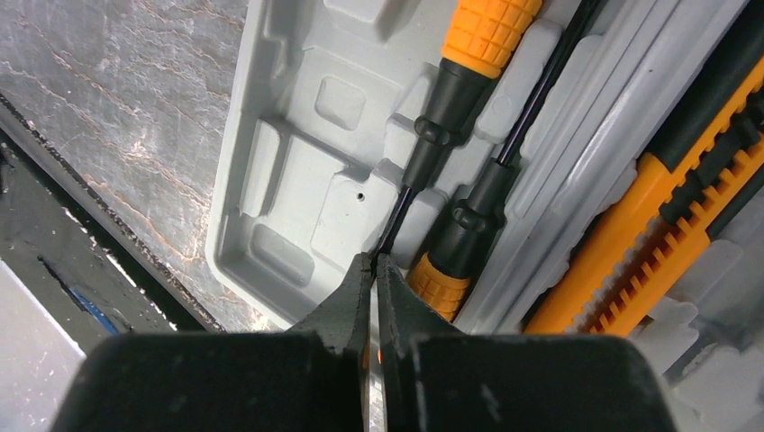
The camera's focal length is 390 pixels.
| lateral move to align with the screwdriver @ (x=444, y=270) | Right: 1 inch |
